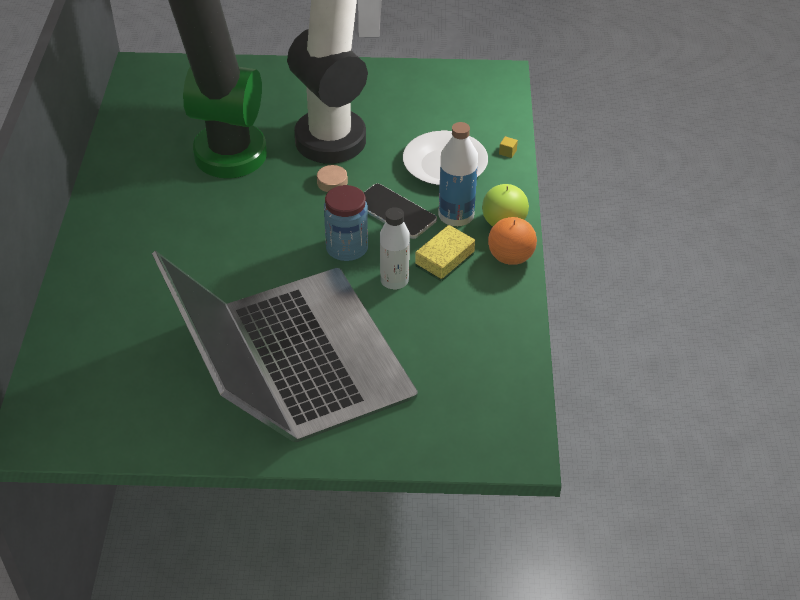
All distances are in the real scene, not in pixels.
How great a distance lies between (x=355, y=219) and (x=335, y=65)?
29.7cm

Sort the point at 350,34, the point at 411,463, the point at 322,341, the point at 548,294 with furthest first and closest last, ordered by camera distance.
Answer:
the point at 548,294
the point at 350,34
the point at 322,341
the point at 411,463

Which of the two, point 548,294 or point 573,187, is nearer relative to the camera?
point 548,294

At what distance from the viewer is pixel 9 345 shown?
1.873m

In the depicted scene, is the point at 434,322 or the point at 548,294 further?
the point at 548,294

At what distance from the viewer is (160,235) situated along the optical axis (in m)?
2.109

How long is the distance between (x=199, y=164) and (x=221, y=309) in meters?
0.406

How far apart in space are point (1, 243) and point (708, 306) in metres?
1.770

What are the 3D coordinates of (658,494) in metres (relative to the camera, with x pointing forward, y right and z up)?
(2.563, 0.553, -0.416)

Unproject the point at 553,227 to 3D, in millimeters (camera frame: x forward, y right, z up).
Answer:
(3142, 402, 190)

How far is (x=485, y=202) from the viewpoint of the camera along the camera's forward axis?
2092mm

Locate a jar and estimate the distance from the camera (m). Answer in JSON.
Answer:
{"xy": [346, 223], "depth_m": 1.997}

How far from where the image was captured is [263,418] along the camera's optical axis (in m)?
1.721

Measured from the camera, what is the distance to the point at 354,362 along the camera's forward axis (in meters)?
1.892

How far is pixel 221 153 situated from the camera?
2.206 m

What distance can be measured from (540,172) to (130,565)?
1.550m

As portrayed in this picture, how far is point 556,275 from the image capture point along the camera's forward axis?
9.904 feet

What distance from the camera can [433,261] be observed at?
201.8 cm
